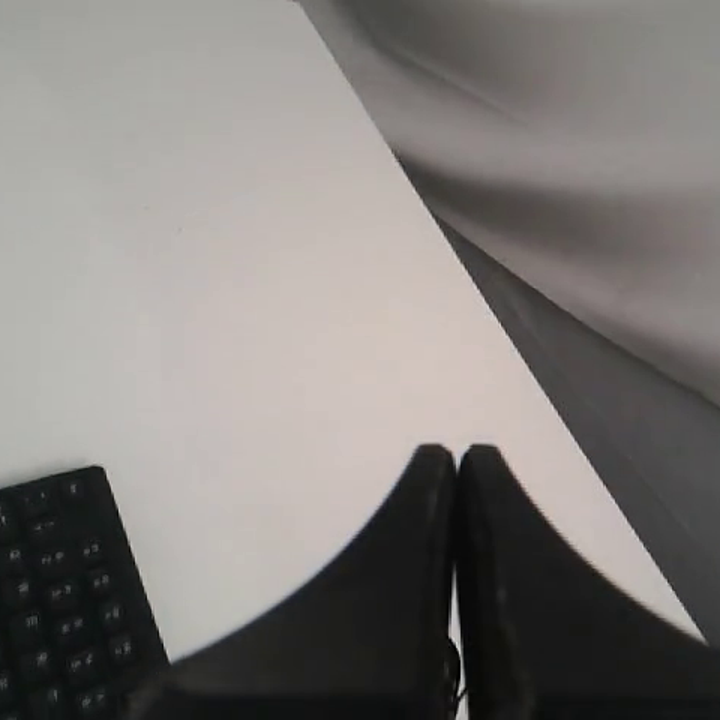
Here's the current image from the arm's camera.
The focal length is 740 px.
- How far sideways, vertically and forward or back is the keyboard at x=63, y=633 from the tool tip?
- left: 19.6cm, down: 20.7cm, forward: 20.7cm
